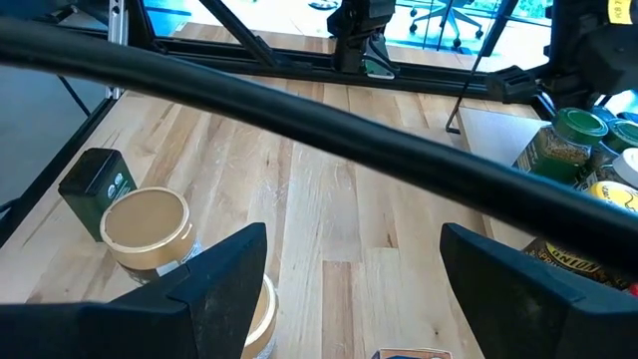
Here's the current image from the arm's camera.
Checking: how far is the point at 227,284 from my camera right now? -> Roughly 7.4 centimetres.
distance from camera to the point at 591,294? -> Roughly 6.0 centimetres.
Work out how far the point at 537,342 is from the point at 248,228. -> Roughly 7.7 centimetres.
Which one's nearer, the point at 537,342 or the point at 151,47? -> The point at 537,342.
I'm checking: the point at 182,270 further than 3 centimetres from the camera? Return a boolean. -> True
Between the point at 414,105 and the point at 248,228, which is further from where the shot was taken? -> The point at 414,105.
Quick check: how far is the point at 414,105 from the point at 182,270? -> Roughly 56.6 centimetres.
